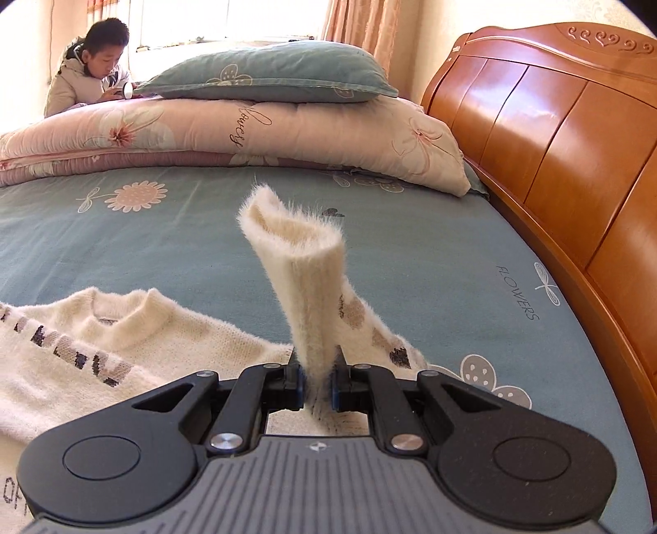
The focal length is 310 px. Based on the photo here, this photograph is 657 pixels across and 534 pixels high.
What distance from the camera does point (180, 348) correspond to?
29.6 centimetres

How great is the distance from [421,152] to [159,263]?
0.615m

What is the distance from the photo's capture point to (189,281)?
0.388m

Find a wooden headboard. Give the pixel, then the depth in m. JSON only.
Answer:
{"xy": [554, 136], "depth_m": 0.491}

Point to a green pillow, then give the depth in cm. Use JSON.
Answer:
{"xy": [267, 78], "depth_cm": 62.7}

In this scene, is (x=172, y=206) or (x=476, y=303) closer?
(x=476, y=303)

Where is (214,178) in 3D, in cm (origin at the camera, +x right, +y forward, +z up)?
(-23.7, 64.4, 23.8)

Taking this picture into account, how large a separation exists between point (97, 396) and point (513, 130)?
1000 mm

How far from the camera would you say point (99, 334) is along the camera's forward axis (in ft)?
0.936

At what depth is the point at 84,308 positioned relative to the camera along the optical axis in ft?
1.016

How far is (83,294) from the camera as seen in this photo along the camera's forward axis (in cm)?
32.0

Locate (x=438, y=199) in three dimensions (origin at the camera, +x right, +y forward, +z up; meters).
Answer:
(0.293, 0.692, 0.206)

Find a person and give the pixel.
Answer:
(95, 66)

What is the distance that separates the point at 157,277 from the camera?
38.8 cm

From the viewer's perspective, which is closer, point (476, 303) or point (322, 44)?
point (476, 303)

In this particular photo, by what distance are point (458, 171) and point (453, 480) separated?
78.5 cm

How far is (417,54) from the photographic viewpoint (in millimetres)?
1581

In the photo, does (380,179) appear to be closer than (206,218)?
No

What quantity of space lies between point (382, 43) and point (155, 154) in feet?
5.495

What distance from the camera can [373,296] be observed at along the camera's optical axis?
41.0cm
